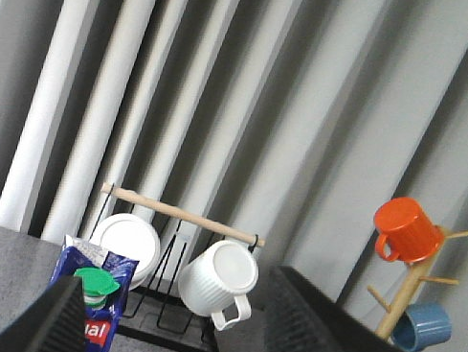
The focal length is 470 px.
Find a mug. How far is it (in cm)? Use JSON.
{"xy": [425, 325], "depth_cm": 73.2}
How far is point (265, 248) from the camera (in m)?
0.888
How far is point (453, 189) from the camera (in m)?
0.878
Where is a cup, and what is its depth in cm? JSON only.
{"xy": [216, 281], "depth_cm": 60.2}
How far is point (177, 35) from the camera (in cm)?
75.3
